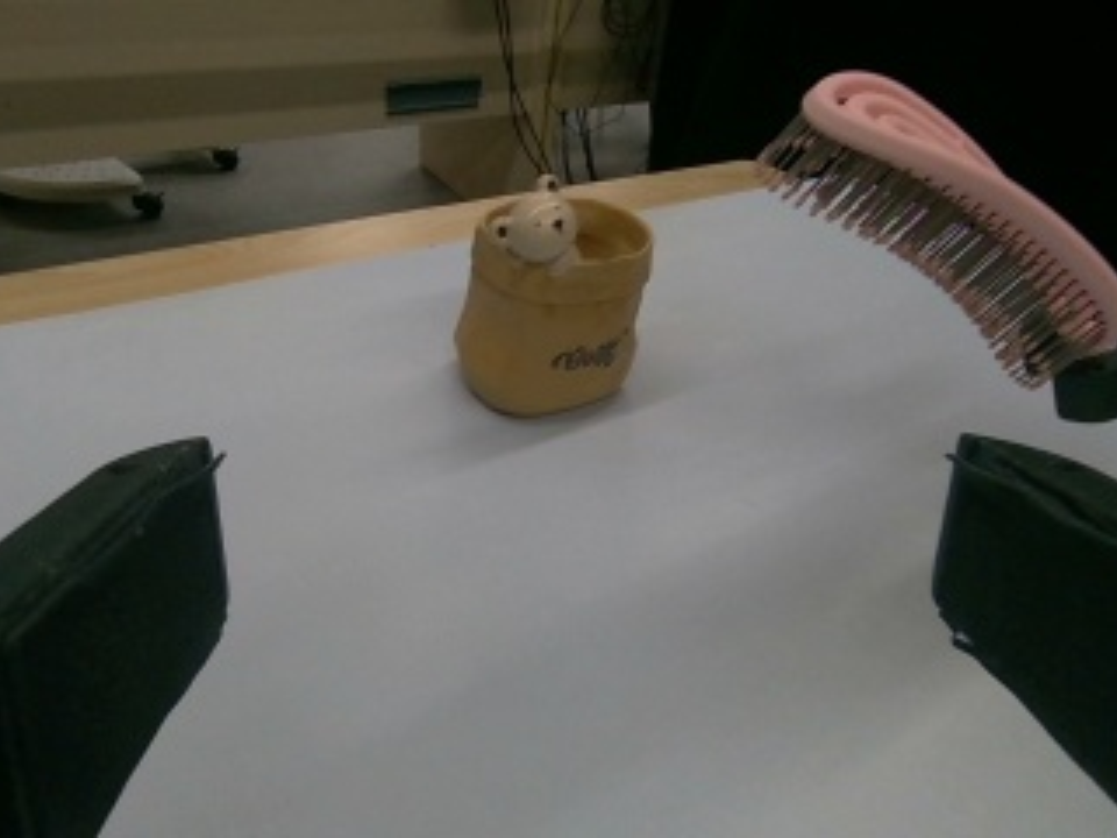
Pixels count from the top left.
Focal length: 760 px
(1) Hey, how wide's the pouch located at (553,315)? Reply in plain English.
Solution: For the pouch located at (553,315), the width is 0.08 m.
(2) Which one is closer up, the pouch located at (553,315) or the brush located at (944,218)? Reply in plain English.
Solution: Between the pouch located at (553,315) and the brush located at (944,218), the lens is nearest to the brush.
